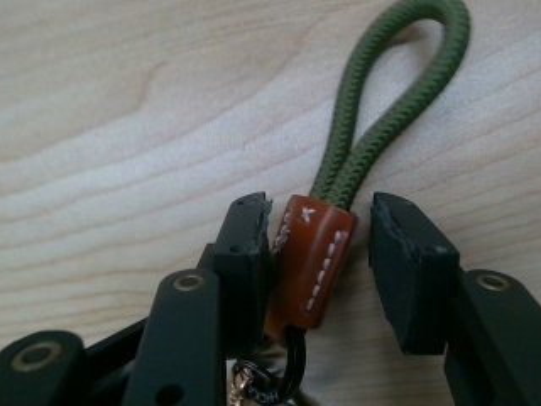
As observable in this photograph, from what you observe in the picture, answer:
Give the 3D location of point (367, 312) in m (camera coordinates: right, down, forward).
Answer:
(0.030, 0.033, 0.110)

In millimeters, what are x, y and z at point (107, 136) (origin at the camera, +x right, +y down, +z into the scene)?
(-55, -22, 126)

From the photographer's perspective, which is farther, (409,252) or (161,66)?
(161,66)

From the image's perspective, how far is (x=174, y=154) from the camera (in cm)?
12.2

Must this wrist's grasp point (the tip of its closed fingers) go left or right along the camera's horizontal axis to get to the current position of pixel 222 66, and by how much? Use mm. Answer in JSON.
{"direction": "left", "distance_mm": 30}

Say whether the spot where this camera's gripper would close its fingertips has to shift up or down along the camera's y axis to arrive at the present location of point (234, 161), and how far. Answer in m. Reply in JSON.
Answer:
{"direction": "up", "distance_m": 0.022}

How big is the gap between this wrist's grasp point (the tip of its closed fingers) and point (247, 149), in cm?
3.4

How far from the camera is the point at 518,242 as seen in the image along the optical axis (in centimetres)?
10.3

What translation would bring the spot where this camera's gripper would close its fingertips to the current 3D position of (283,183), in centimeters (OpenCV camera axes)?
(-1.1, -1.5, 0.3)

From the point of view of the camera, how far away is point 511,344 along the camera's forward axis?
52 millimetres

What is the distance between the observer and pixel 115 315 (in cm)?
12.3

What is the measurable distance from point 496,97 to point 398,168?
0.116 feet

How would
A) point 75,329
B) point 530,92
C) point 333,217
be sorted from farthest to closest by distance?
point 75,329 > point 530,92 > point 333,217

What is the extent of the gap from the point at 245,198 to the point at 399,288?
1.65 inches

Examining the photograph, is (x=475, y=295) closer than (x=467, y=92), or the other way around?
(x=475, y=295)

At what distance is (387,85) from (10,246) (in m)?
0.14

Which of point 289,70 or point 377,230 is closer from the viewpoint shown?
point 377,230

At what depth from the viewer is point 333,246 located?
3.24 inches

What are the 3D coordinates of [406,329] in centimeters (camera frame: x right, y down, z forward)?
(2.7, 2.5, 7.2)

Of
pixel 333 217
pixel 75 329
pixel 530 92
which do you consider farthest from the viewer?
pixel 75 329

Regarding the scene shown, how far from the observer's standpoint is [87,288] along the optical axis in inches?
4.93

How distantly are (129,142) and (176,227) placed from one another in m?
0.03

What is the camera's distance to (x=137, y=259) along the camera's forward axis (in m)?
0.12

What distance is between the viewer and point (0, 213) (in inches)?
5.19

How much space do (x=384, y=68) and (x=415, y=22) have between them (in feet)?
0.06

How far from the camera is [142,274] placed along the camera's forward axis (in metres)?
0.12
